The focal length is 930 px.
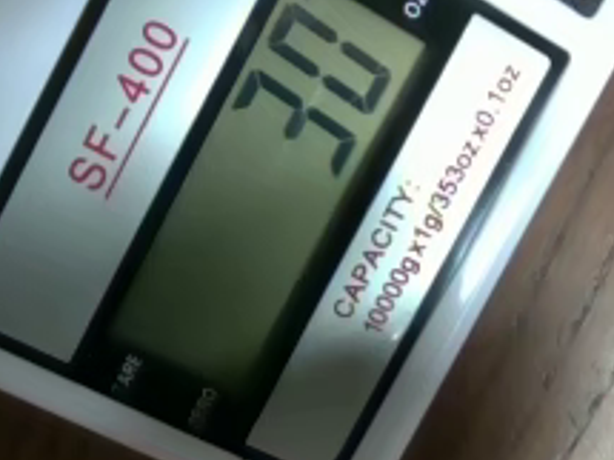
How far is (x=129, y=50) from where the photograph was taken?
12.0cm

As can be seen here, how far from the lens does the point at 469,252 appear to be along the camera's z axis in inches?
4.94

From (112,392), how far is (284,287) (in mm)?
26

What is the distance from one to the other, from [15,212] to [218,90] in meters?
0.029

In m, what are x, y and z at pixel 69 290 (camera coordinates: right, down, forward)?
(-0.030, 0.008, 0.122)

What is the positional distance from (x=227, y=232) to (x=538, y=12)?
5.0 centimetres

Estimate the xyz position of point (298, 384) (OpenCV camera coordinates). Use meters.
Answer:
(-0.001, 0.021, 0.125)

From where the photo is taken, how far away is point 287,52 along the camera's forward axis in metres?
0.122

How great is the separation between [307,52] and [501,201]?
3.2 cm

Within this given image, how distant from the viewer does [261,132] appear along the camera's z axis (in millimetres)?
122

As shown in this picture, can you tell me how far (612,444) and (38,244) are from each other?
0.090m

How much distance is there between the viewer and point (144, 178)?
0.122 m

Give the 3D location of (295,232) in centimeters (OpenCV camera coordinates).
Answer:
(-0.1, 0.1, 12.4)

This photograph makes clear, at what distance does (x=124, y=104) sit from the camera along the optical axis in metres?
0.121

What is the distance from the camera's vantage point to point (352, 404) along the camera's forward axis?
12.6cm

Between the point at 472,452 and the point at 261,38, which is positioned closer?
the point at 261,38

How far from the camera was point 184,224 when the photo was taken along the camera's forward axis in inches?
4.82

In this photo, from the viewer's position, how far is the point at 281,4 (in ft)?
0.398
